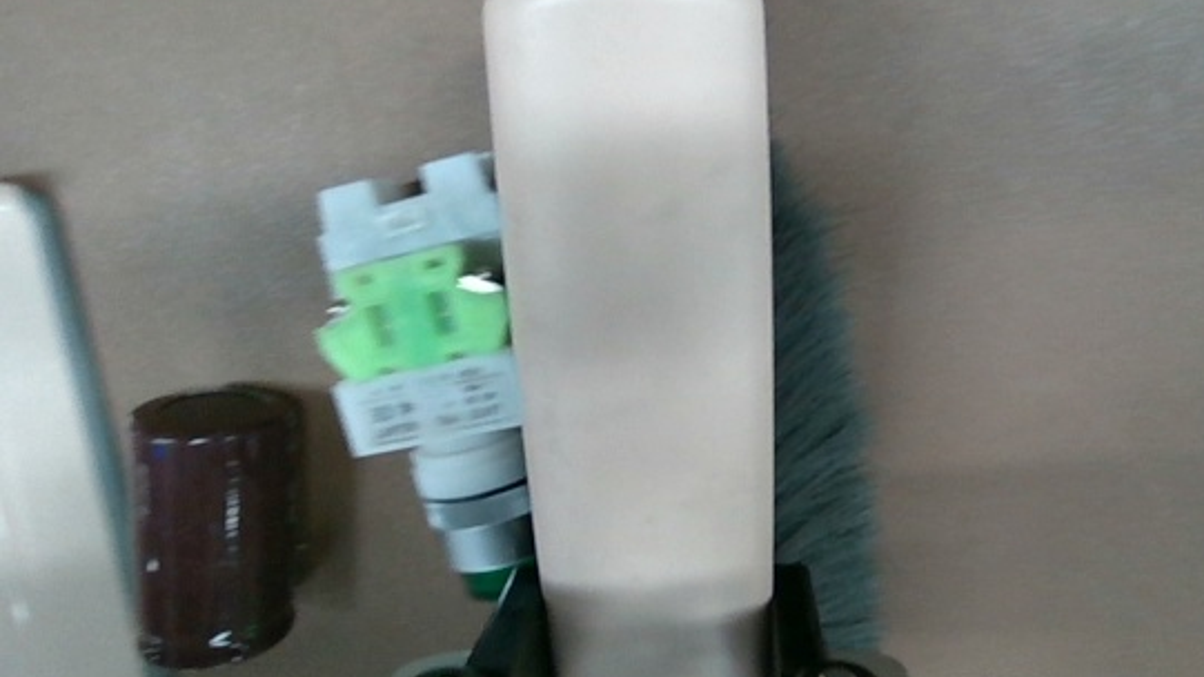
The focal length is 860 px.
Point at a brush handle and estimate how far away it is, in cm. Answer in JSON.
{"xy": [626, 41], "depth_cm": 11.3}
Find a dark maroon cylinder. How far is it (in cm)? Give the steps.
Location: (219, 448)
Endpoints: (216, 390), (216, 664)
Span in the image = 664 - 390 = 274 px
Real span ≈ 5.4 cm
Depth = focal length · real span / span in the image = 860 · 5.4 / 274 = 16.9 cm
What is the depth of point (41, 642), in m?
0.20
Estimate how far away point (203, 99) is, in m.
0.18
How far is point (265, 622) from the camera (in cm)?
17.4
